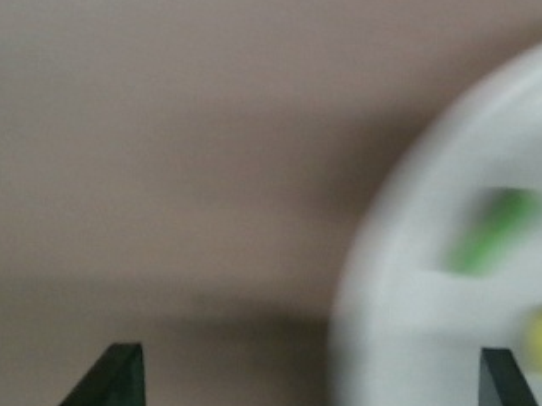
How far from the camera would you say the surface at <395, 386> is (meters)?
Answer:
From the lens, the surface at <395, 386> is about 0.204 m away.
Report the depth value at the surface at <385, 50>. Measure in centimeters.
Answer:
The surface at <385, 50> is at a depth of 18.7 cm.
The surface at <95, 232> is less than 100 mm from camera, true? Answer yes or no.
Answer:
no
